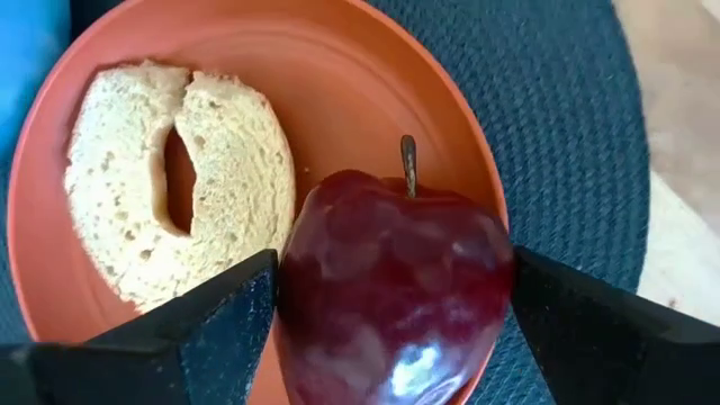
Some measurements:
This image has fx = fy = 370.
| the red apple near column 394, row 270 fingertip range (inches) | 1.0 |
